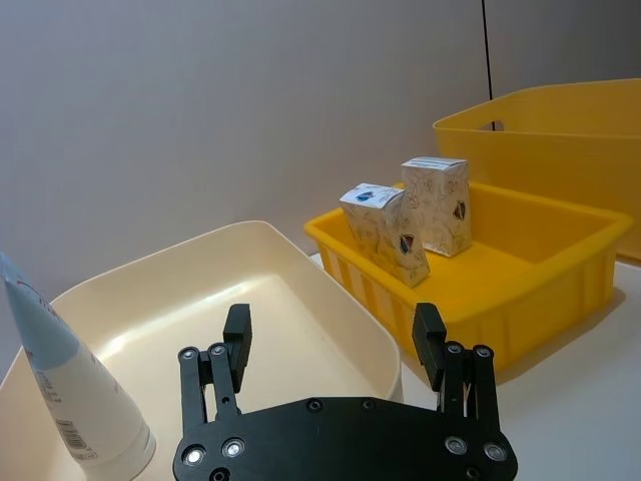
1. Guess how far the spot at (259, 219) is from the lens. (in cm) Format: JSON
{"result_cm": 49.2}
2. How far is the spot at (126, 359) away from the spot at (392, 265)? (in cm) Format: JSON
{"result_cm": 29.3}
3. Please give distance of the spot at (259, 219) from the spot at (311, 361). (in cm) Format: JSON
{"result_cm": 21.2}
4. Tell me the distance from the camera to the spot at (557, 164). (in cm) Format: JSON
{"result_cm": 36.4}
